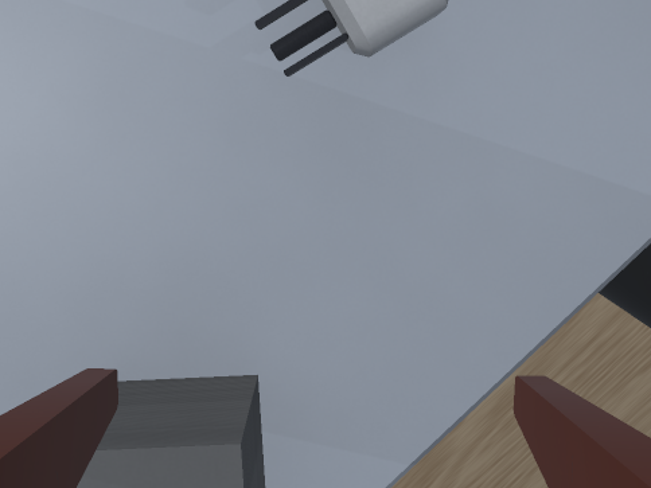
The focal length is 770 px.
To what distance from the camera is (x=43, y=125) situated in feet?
0.657

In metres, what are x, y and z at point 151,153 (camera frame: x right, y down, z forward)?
(-0.046, -0.024, 0.202)

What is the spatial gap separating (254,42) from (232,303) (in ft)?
0.226

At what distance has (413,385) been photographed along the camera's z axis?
0.698ft

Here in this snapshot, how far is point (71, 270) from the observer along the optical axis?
0.679 ft

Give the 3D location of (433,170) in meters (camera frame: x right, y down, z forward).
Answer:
(0.028, -0.019, 0.202)

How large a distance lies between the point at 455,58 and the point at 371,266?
0.192ft

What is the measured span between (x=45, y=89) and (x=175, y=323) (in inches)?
2.75

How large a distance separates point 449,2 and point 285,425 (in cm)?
12.1

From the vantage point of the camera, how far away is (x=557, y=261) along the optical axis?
0.678 feet

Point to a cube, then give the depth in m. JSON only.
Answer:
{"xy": [179, 452], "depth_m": 0.169}

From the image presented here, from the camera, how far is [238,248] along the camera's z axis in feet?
0.676

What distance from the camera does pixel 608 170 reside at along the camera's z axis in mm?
202

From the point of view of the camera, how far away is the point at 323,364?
0.212 m

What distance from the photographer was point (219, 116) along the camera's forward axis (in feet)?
0.656
